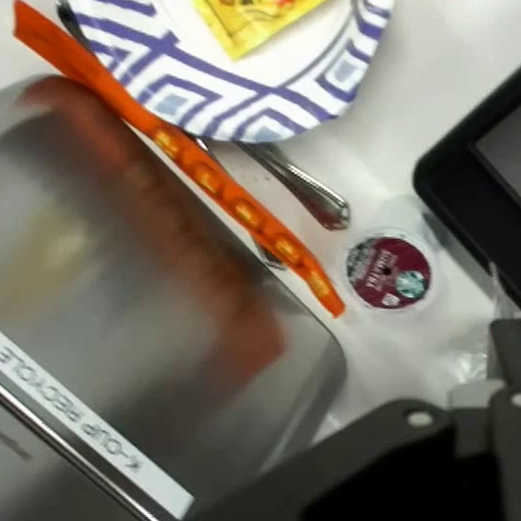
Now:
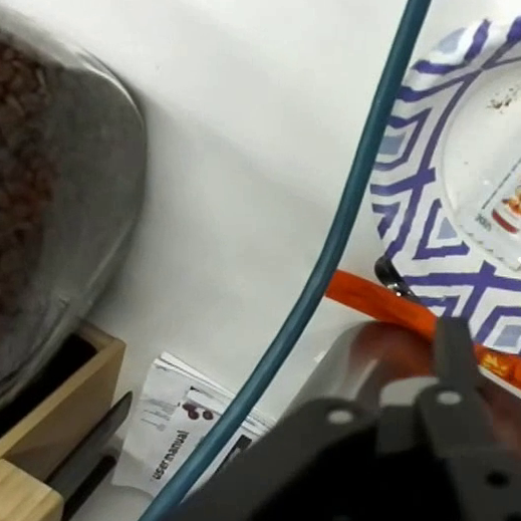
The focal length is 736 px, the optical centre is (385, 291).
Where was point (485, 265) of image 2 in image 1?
[169, 34]
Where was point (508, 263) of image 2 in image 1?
[194, 39]
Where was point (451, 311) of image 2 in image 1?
[118, 63]
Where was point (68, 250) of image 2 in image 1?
out of view
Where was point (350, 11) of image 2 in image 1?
out of view
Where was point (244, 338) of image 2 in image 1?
out of view
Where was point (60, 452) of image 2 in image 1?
out of view
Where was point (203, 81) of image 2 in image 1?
out of view
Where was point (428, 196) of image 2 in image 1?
out of view
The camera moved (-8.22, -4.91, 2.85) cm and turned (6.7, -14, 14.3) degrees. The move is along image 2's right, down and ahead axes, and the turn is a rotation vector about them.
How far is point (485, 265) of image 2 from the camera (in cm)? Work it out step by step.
Match in image 1: (169, 34)
Lens distortion: small
Corrected for the turn = (169, 34) rotated by (-6.7, 14, -14.3) degrees = (315, 171)
Disparity in x = 315 - 485 = -170 px
Pixels from centre = 315 - 385 = -70 px
Depth = (focal length * move right - pixels from centre * move ahead) / disparity = (736 * (-8.22) - (-70) * 2.85) / (-170) = (-6049.92 - (-199.5)) / (-170) = -5850.42 / (-170) = 34.4 cm
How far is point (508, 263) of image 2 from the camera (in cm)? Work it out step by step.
Match in image 1: (194, 39)
Lens distortion: small
Corrected for the turn = (194, 39) rotated by (-6.7, 14, -14.3) degrees = (337, 168)
Disparity in x = 337 - 508 = -171 px
Pixels from centre = 337 - 385 = -48 px
Depth = (focal length * move right - pixels from centre * move ahead) / disparity = (736 * (-8.22) - (-48) * 2.85) / (-171) = (-6049.92 - (-136.8)) / (-171) = -5913.12 / (-171) = 34.6 cm
